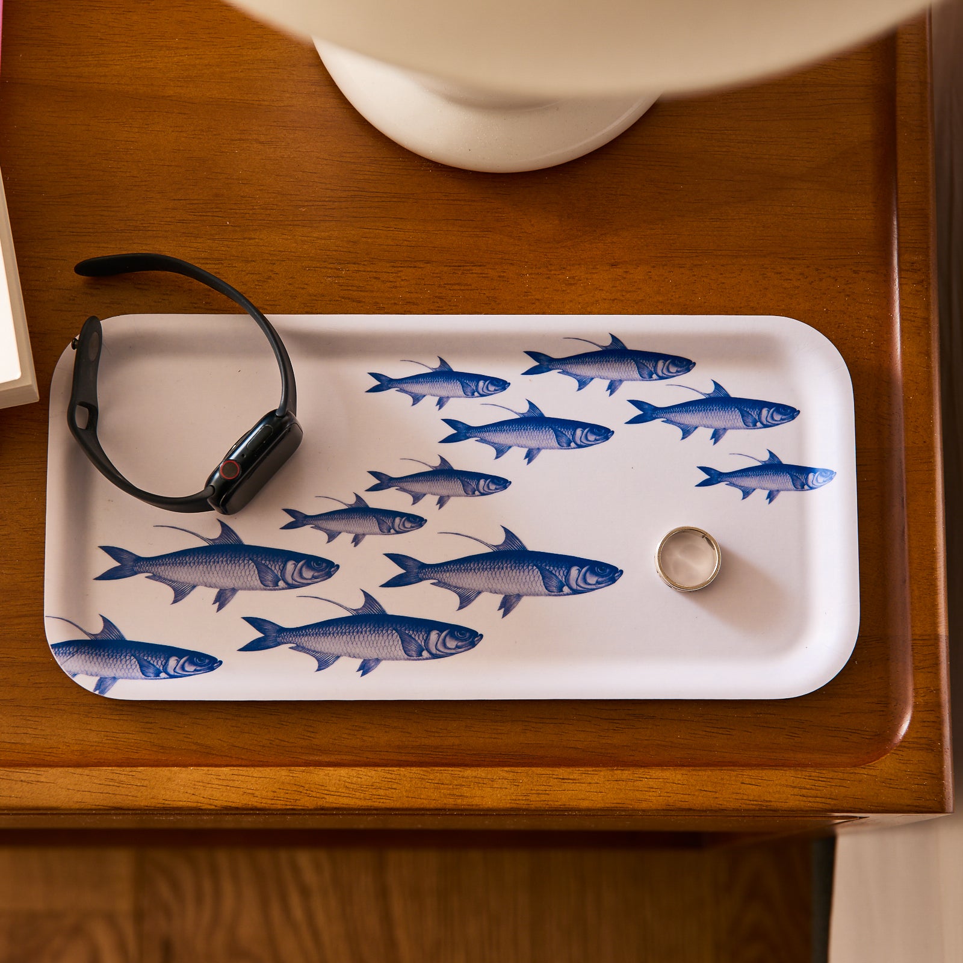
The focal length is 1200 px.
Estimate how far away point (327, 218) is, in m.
0.45
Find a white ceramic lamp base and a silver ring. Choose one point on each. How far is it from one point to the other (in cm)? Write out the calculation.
White ceramic lamp base: at (476, 118), depth ≈ 42.9 cm
Silver ring: at (678, 580), depth ≈ 44.0 cm
Offset across the image ≈ 18.2 cm
Depth offset = 44.0 - 42.9 = 1.1 cm
Distance = √(offset across the image² + depth offset²) = √(18.2² + 1.1²) = 18.2 cm
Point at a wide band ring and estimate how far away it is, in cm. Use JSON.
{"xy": [688, 561], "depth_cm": 44.3}
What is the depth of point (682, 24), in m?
0.27
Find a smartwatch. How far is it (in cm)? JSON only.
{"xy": [240, 455], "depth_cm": 42.2}
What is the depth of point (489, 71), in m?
0.28
